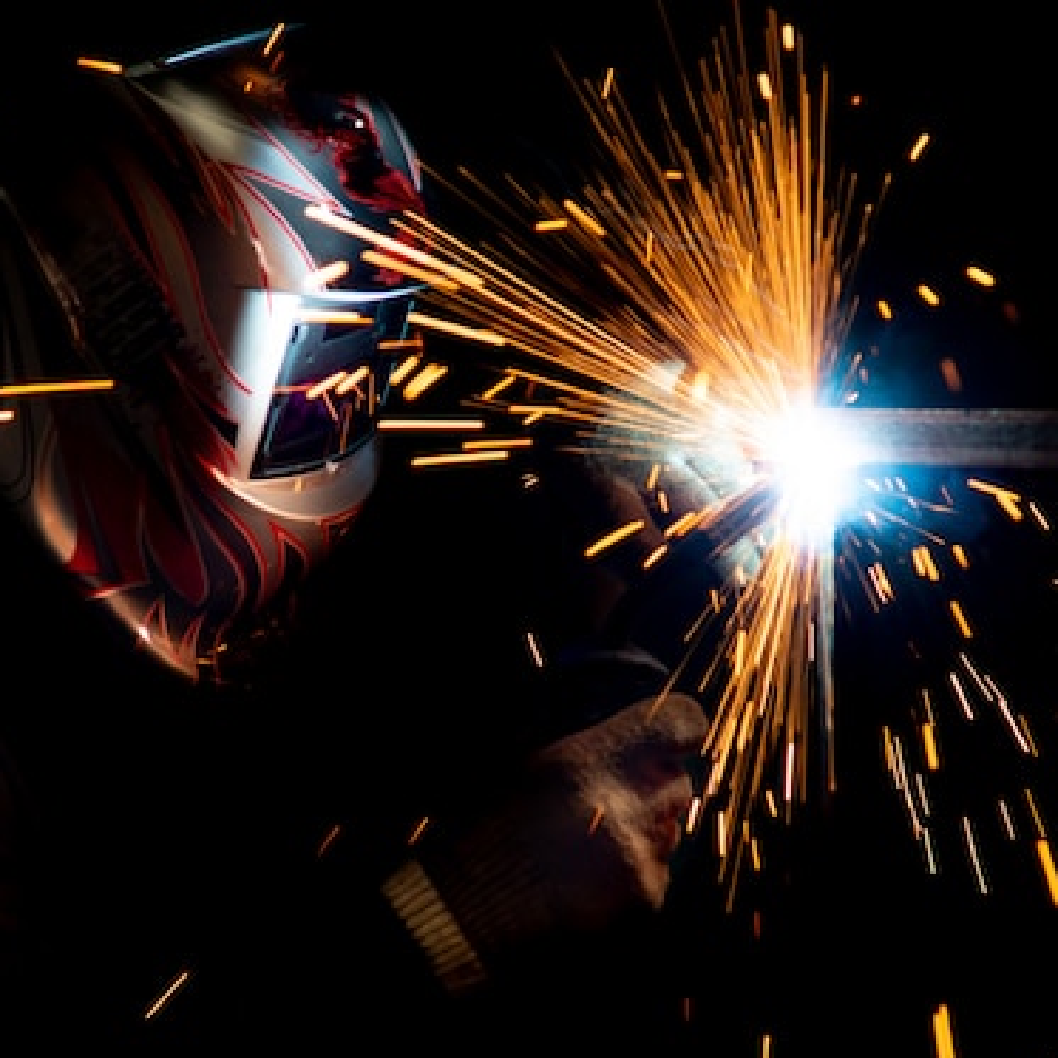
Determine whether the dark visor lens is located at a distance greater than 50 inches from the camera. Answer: no
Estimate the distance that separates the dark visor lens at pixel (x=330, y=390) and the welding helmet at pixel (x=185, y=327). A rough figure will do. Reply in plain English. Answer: About 3 inches, straight-line.
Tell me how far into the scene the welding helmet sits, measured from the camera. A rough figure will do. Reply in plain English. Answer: Its depth is about 17 inches.
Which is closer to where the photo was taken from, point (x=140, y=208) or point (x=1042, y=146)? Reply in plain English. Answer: Point (x=140, y=208) is nearer.
